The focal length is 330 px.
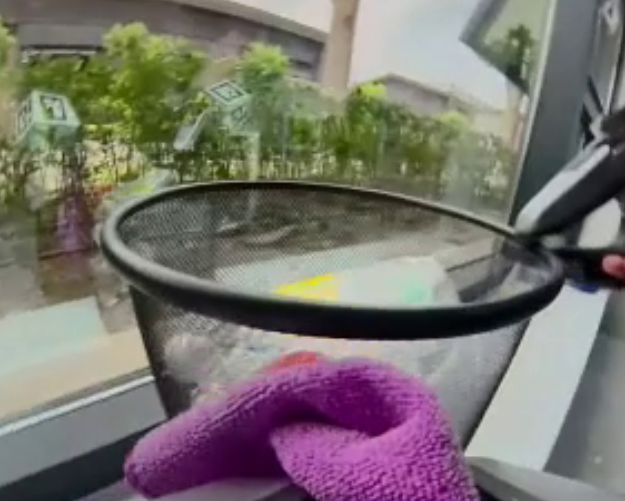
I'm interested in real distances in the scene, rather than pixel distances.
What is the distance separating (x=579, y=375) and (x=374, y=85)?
0.609 metres

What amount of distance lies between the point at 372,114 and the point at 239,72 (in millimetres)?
229

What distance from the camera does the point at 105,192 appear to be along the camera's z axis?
390mm

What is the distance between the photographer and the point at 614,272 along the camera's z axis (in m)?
0.137

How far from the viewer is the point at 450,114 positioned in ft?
2.109

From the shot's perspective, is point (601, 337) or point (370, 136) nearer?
point (370, 136)

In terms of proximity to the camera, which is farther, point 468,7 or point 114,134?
point 468,7

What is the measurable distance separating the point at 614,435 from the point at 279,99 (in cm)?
119.1

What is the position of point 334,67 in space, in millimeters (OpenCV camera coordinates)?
(25, -279, 494)

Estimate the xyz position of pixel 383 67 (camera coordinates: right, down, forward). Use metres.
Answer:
(0.108, -0.311, 0.535)

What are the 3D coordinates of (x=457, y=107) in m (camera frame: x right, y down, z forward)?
(0.289, -0.309, 0.646)

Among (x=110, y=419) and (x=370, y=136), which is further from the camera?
(x=370, y=136)

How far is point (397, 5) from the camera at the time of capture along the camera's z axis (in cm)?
51.0

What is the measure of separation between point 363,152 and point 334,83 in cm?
12.1

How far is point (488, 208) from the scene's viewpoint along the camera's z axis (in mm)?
786

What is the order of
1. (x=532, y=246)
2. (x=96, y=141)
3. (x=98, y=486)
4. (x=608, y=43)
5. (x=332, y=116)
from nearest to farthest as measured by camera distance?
(x=532, y=246)
(x=98, y=486)
(x=96, y=141)
(x=332, y=116)
(x=608, y=43)

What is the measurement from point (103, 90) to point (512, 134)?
857 millimetres

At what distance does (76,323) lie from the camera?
0.378m

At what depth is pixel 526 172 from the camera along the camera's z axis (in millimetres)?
764

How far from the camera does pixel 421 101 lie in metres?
0.596

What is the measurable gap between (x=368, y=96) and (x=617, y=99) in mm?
1414

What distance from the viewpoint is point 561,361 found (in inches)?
18.39

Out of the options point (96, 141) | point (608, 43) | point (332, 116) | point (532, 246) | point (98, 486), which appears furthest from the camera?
point (608, 43)
